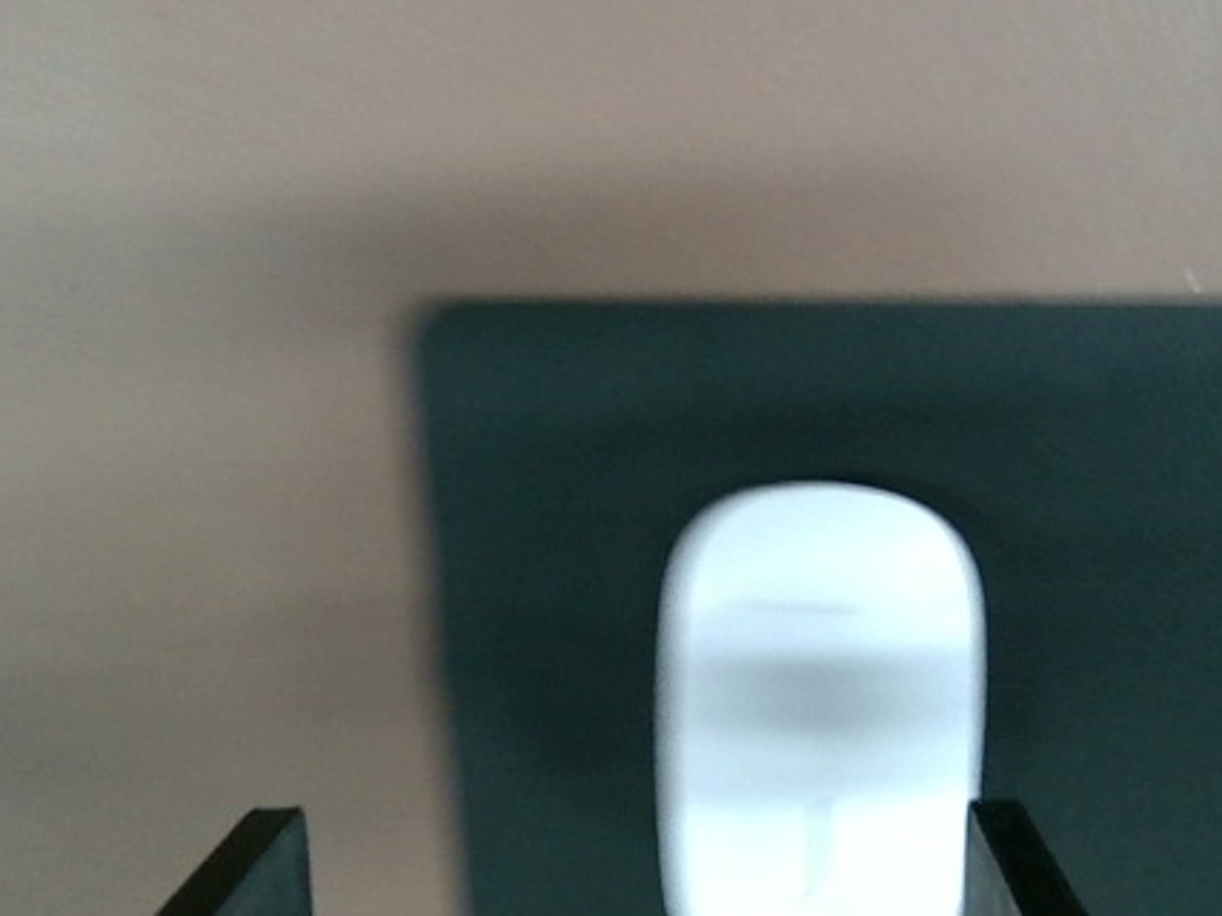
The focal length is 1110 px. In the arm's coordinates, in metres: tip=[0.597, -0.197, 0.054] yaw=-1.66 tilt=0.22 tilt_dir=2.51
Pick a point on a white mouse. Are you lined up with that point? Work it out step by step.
White mouse: pixel (822, 605)
Spot straight below the gripper: (685, 668)
Gap right in the image ≈ 0.026 m
Gap up in the image ≈ 0.013 m
Image right, in the arm's axes = (cos(yaw), sin(yaw)) = (cos(-1.66), sin(-1.66)) = (-0.089, -0.996)
Image up, in the arm's axes = (-sin(yaw), cos(yaw)) = (0.996, -0.089)
Move = gap right × image right + gap up × image up = 0.026 × (-0.089, -0.996) + 0.013 × (0.996, -0.089) = (0.011, -0.027) m
Target = tip + move = (0.597, -0.197) + (0.011, -0.027) = (0.608, -0.224) m
Distance to move = √(0.011² + (-0.027)²) = 0.029 m
Lined up (within 0.02 m)? 0.029 ≥ 0.02, so no
